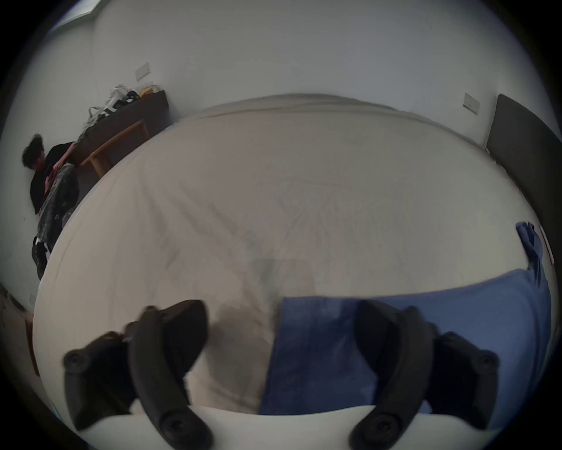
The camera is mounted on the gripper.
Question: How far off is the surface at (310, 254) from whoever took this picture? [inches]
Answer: 5.0 inches

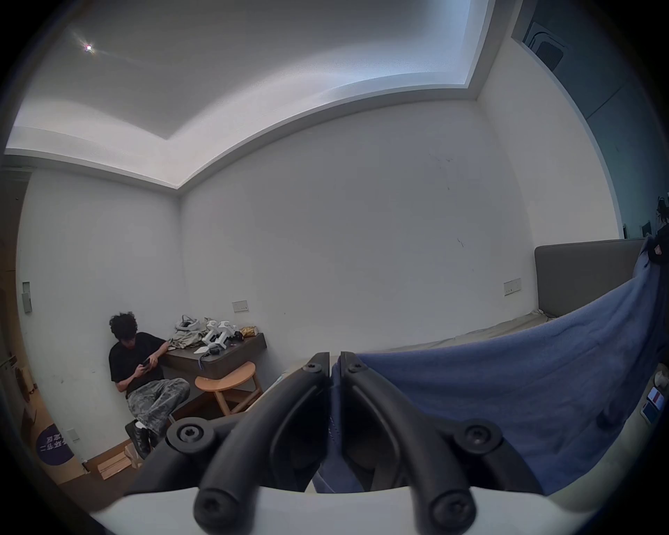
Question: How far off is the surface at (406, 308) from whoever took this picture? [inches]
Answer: 49.7 inches

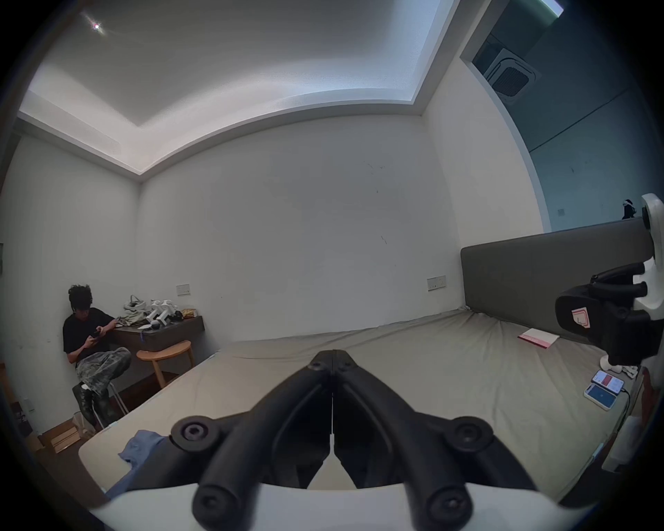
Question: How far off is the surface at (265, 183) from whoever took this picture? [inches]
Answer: 57.5 inches

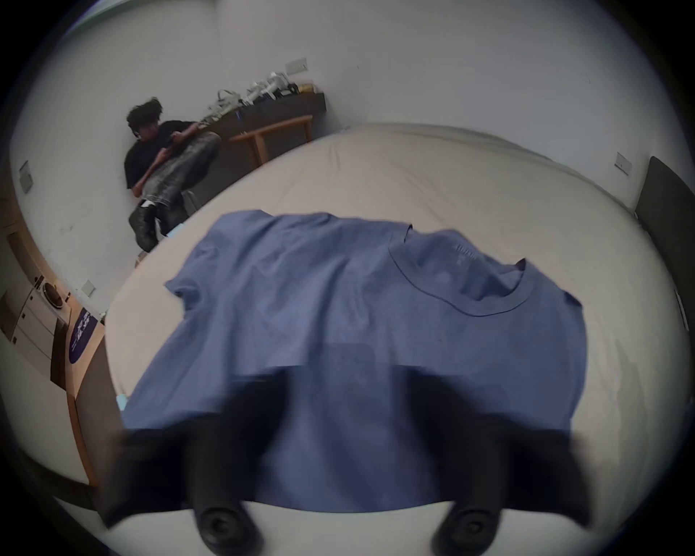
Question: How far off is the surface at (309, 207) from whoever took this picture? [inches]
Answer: 13.1 inches

